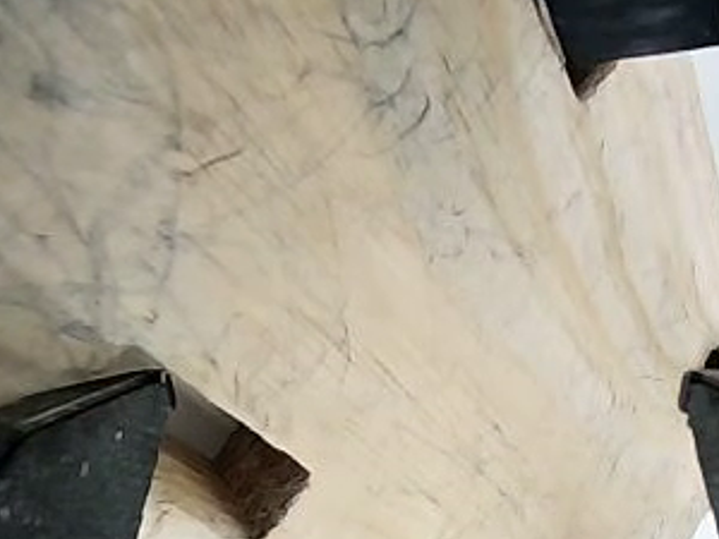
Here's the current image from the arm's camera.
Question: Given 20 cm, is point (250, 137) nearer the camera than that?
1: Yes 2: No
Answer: 1

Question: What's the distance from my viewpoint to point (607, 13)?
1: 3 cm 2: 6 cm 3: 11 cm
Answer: 3

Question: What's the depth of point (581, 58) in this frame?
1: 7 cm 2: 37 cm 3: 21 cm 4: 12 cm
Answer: 4

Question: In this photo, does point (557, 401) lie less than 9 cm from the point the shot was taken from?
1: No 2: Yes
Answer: 1

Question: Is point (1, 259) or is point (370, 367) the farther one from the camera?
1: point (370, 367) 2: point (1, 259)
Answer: 1

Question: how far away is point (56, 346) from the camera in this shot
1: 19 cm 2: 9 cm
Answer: 2

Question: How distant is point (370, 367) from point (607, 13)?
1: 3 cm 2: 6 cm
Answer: 2

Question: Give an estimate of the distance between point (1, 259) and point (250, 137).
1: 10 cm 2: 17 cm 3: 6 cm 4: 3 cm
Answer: 4

